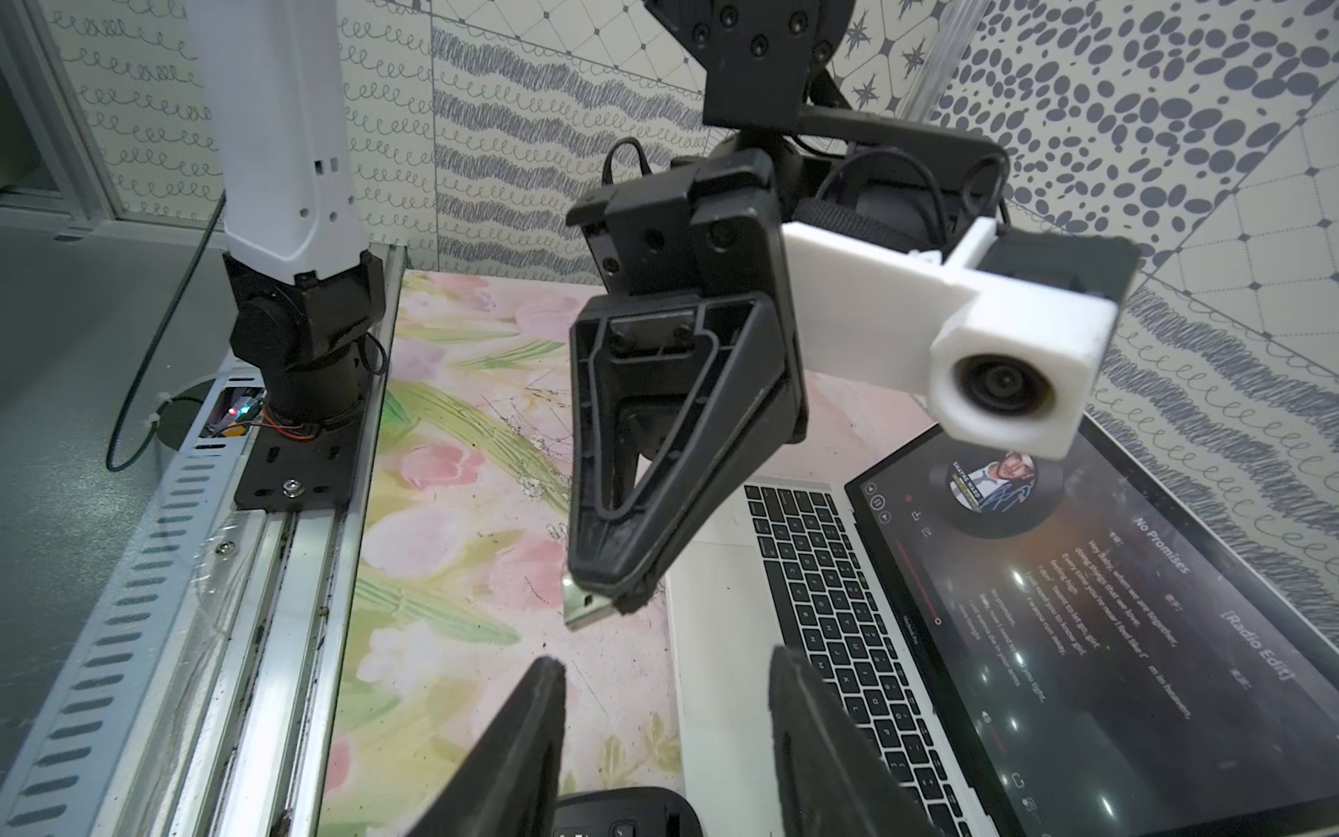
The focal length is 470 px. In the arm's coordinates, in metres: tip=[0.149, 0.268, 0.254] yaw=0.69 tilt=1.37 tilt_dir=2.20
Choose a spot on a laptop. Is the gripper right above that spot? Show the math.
Laptop: at (1076, 675)
Going straight down, the gripper lands: below the image
Error right in the image ≈ 0.331 m
Error up in the image ≈ 0.101 m
Image right, in the arm's axes = (cos(yaw), sin(yaw)) = (cos(0.69), sin(0.69)) = (0.771, 0.637)
Image up, in the arm's axes = (-sin(yaw), cos(yaw)) = (-0.637, 0.771)
Move = error right * image right + error up * image up = 0.331 * (0.771, 0.637) + 0.101 * (-0.637, 0.771) = (0.191, 0.289) m
Goal = tip + move = (0.149, 0.268) + (0.191, 0.289) = (0.340, 0.557) m
Length of the move = sqrt(0.191^2 + 0.289^2) = 0.346 m
Lined up (within 0.02 m)? 0.346 >= 0.02, so no
